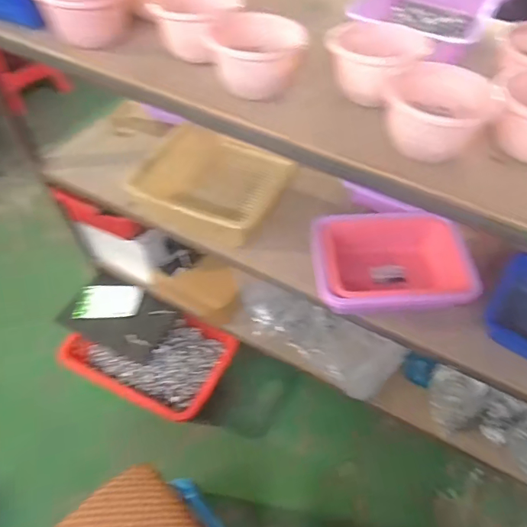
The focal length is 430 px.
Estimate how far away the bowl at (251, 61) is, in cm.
69.6
